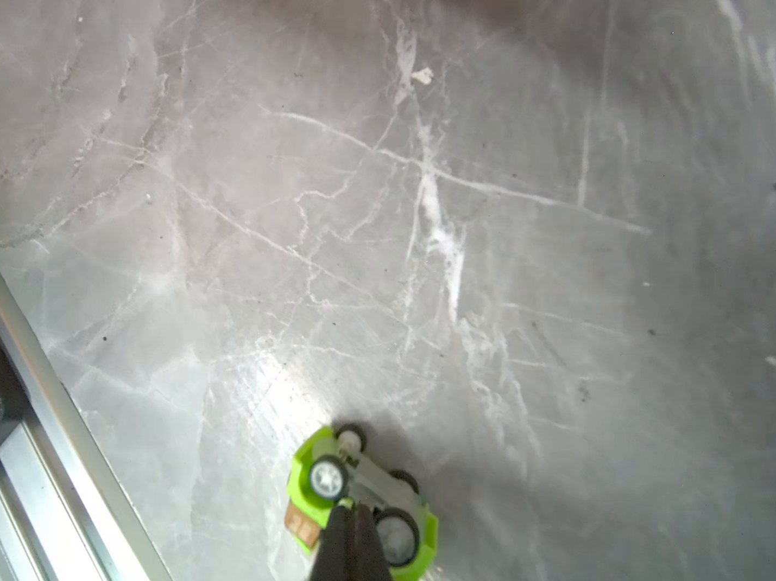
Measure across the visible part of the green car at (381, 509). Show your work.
Physical span: about 4.7 cm
Opposite edges: (291, 472), (437, 533)
Apparent span = sqrt((437 - 291)^2 + (533 - 472)^2) = 158 px
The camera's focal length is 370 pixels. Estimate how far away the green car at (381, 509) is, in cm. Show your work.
Distance = focal length * physical span / apparent span = 370 * 4.7 / 158 = 11.0 cm
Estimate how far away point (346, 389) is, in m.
0.134
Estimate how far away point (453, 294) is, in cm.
12.7
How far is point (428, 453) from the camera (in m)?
0.125
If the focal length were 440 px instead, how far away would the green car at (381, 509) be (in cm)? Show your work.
Distance = focal length * physical span / apparent span = 440 * 4.7 / 158 = 13.1 cm
